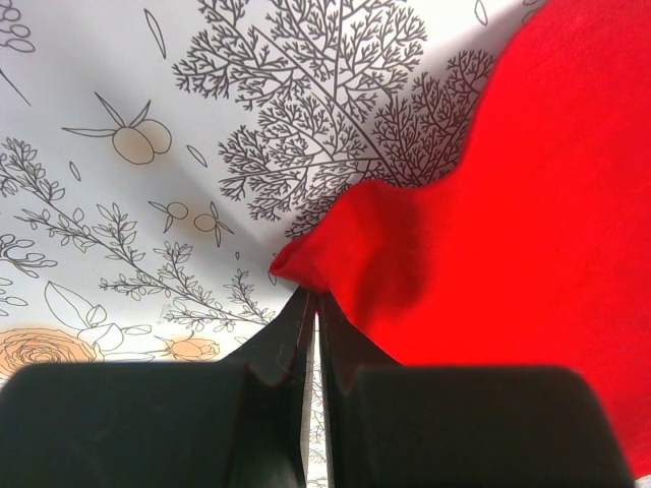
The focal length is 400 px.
Looking at this photo, what's the depth of the point at [436, 334]?
=> around 18.1 centimeters
What's the z-distance of the point at [587, 117] from the camera?
=> around 11.9 centimeters
Given the point at [340, 358] and the point at [471, 65], return the one closer to the camera.
=> the point at [340, 358]
What's the distance from my viewpoint to the point at [198, 102]?
=> around 9.9 centimeters
Need the camera-distance difference: the point at [303, 62] minus the point at [546, 429].
=> around 6.6 centimeters
